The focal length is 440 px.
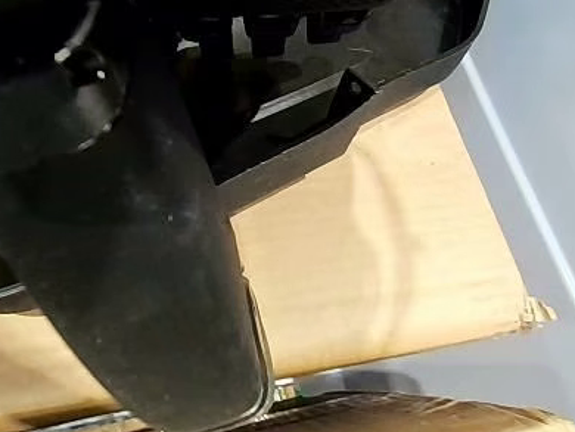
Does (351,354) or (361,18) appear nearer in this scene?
(361,18)

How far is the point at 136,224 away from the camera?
0.197 ft

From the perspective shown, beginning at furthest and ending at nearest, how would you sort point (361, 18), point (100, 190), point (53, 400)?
point (53, 400), point (361, 18), point (100, 190)

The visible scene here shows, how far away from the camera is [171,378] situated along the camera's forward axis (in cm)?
8.0

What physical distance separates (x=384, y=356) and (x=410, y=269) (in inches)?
1.56

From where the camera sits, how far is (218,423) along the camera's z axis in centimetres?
9.6

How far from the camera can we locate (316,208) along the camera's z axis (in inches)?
7.76

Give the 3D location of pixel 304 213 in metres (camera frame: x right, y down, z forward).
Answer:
(0.007, -0.002, 0.195)

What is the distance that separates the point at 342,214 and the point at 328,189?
1.3cm

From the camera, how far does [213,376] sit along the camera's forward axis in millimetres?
85

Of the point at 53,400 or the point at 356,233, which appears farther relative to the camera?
the point at 356,233

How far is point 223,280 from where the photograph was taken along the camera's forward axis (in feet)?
0.245

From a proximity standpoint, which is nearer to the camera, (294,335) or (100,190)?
(100,190)

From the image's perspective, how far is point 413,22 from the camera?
0.177 meters

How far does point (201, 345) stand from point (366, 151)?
0.502 ft

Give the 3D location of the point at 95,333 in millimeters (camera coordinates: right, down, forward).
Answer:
(-30, 18, 68)

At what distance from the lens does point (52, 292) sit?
0.061m

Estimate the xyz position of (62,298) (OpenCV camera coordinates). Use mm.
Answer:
(-33, 12, 62)

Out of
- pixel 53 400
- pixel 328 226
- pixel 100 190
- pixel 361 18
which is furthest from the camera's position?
pixel 328 226

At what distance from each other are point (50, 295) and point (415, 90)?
15.8cm

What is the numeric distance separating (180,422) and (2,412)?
0.309 feet

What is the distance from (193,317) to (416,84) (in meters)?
0.142

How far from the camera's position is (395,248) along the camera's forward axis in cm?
20.5
